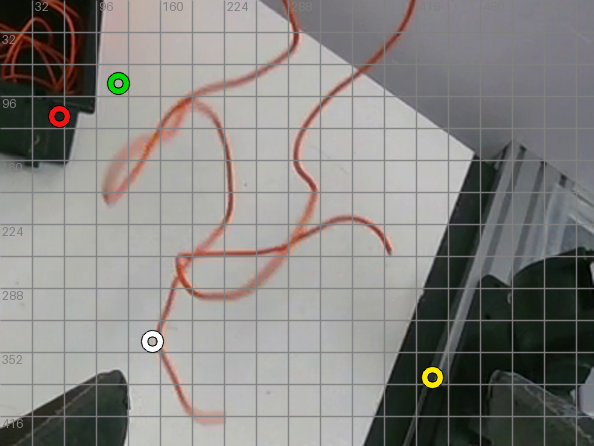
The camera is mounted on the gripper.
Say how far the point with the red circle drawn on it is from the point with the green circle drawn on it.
Roughly 0.125 metres

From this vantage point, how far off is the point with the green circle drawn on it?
Roughly 0.587 metres

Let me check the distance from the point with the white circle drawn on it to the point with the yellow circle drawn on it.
Roughly 0.235 metres

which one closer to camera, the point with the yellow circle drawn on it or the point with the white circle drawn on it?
The point with the white circle drawn on it

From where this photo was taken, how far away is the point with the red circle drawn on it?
Roughly 0.470 metres

